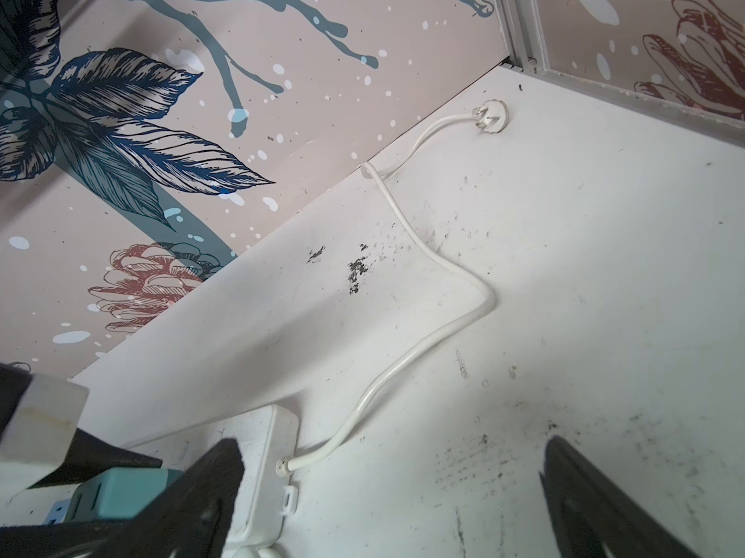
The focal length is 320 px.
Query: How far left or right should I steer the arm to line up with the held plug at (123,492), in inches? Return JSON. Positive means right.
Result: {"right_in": -6.0}
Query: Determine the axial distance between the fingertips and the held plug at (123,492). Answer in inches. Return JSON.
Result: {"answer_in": 1.9}
